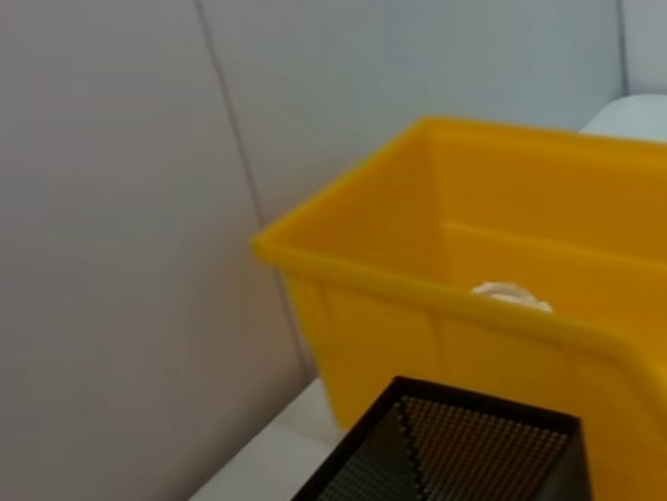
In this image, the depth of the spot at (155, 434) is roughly 48.6 centimeters.
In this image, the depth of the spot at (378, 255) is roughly 50.7 centimeters.
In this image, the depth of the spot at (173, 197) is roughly 47.0 centimeters.
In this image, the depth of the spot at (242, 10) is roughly 48.3 centimeters.
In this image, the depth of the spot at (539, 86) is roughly 70.6 centimeters.
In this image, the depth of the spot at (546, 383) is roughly 38.0 centimeters.
